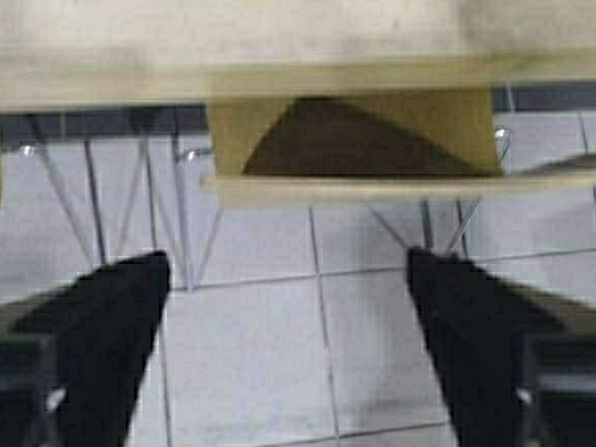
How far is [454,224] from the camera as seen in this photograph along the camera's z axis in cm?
116.6

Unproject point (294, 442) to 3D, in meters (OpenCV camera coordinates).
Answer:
(-0.006, 0.367, 1.127)

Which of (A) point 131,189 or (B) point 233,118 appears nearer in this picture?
(B) point 233,118

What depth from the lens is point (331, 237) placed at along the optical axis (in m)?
1.138

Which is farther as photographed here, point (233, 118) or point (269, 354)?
point (269, 354)

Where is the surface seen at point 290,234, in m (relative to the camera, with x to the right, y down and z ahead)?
(-0.013, 0.019, 1.130)

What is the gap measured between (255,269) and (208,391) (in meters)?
0.212

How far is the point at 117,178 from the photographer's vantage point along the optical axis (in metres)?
1.113

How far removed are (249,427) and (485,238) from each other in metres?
0.512

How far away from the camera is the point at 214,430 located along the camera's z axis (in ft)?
3.627

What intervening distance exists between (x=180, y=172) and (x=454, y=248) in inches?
18.87

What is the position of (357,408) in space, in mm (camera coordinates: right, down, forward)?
(101, 313, 1138)

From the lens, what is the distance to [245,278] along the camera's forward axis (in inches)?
43.71

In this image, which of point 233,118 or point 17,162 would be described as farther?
point 17,162

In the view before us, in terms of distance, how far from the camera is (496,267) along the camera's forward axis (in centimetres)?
116.8

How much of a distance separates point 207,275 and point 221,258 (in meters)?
0.037

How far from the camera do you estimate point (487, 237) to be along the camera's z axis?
3.838 ft

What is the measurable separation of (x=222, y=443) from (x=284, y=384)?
141mm

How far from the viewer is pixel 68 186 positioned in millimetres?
1102

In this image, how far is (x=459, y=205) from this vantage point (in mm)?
1176

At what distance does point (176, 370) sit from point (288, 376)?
0.180 metres
